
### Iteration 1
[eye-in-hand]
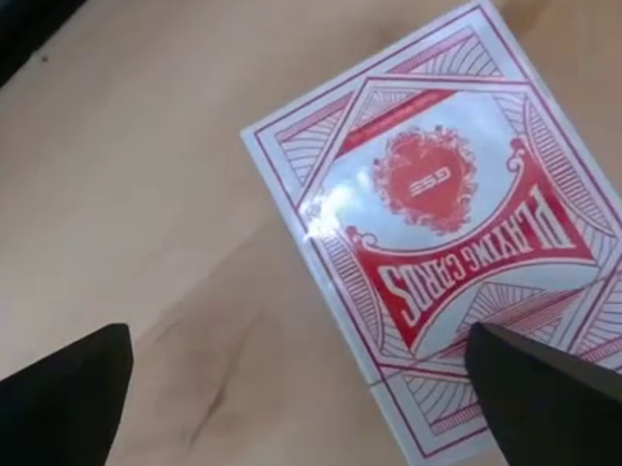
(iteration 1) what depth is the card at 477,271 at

116 mm


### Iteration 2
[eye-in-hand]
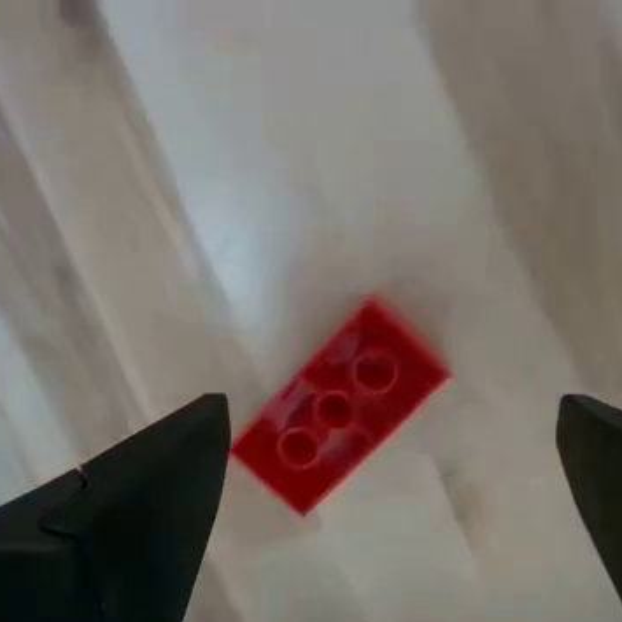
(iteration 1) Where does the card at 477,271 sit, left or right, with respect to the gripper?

Right

